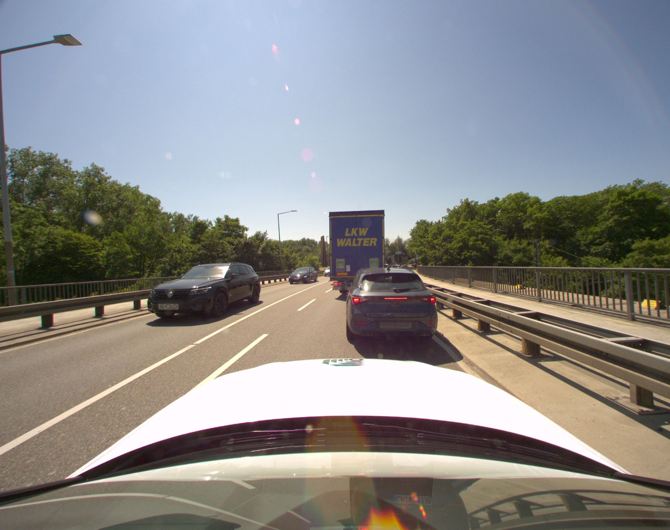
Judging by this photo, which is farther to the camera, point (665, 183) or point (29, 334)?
point (665, 183)

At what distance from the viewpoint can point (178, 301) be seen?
24.0 feet

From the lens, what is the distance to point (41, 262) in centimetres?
3184

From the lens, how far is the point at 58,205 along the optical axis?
42310mm

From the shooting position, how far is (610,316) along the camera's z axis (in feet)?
16.8

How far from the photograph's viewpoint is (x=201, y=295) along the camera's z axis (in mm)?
7487

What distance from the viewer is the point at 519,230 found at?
195 feet

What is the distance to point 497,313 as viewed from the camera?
3.88 meters

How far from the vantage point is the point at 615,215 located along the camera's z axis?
150 feet

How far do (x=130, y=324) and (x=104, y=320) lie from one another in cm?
97

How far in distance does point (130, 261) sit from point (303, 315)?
129ft

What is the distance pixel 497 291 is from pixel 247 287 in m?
9.75

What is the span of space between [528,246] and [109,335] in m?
53.5

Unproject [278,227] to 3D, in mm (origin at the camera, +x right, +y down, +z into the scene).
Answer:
(-8023, -4715, 32929)

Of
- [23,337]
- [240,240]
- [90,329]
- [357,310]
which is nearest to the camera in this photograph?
[357,310]

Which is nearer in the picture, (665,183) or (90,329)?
(90,329)

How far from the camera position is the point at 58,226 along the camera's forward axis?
1178 inches

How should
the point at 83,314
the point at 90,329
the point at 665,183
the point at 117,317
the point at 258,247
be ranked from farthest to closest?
1. the point at 665,183
2. the point at 258,247
3. the point at 83,314
4. the point at 117,317
5. the point at 90,329

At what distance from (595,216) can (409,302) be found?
71.8 metres

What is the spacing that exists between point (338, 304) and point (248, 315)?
11.0 feet

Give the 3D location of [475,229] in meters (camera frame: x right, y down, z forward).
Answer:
(25.85, -6.33, 47.82)

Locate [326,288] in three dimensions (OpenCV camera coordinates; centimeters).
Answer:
(-95, 168, 1742)

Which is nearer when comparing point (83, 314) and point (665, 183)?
point (83, 314)
